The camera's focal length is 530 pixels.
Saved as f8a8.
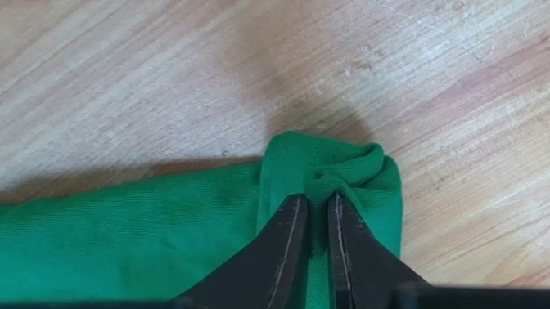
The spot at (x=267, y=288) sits 0.084 m from the camera.
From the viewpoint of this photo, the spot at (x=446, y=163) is 0.187 m away.
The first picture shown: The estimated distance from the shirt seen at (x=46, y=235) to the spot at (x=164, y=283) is 0.045 m.
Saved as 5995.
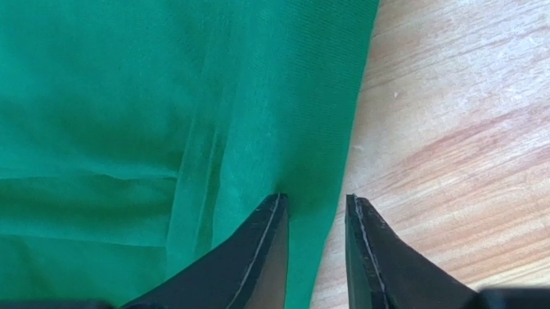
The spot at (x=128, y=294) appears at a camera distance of 0.232 m.
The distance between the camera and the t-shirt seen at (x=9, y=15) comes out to 0.194 m.
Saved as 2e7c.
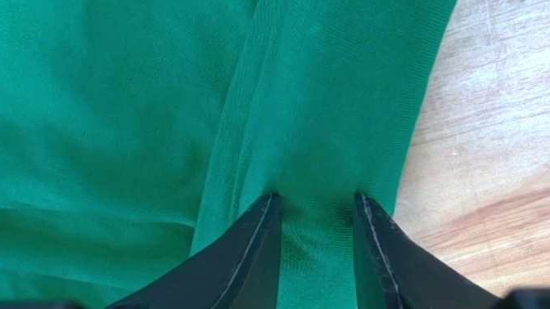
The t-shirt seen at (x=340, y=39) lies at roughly 0.139 m from the camera.
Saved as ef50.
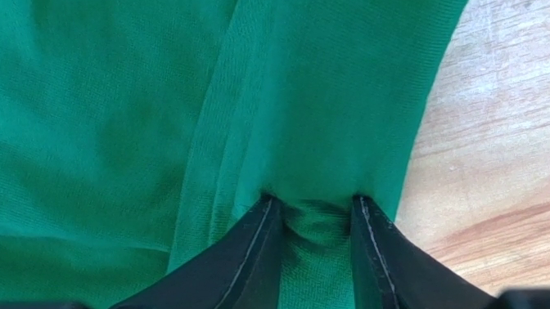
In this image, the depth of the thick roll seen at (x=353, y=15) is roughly 0.125 m.
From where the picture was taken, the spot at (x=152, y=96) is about 0.151 m away.
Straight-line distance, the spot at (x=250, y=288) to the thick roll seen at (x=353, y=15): 0.071 m.
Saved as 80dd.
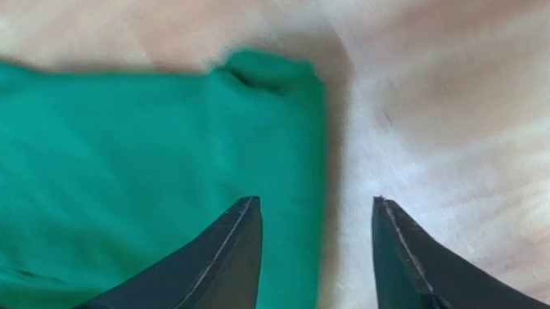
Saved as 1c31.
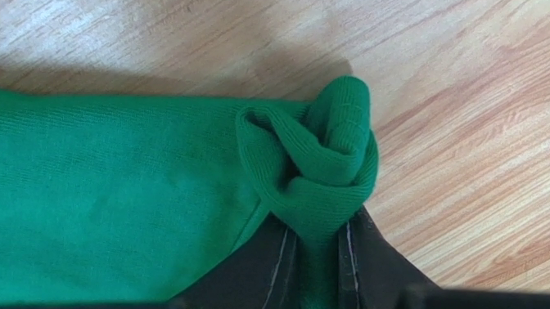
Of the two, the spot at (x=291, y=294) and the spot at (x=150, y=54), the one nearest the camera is the spot at (x=291, y=294).
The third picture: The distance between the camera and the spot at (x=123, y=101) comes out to 0.169 m.
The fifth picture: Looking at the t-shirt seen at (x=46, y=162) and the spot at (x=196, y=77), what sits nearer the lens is the spot at (x=196, y=77).
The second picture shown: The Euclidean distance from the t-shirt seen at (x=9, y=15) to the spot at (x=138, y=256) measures 0.103 m.
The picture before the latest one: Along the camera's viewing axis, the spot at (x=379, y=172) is 0.200 m out.
